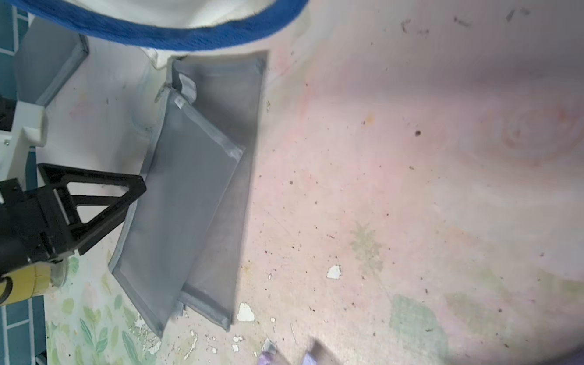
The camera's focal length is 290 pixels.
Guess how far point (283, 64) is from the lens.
roughly 246 mm

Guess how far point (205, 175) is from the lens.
roughly 288 mm

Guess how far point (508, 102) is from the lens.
roughly 178 mm

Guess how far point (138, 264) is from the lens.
roughly 346 mm

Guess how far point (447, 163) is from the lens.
roughly 191 mm

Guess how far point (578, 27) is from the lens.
roughly 166 mm

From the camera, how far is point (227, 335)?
roughly 276 mm

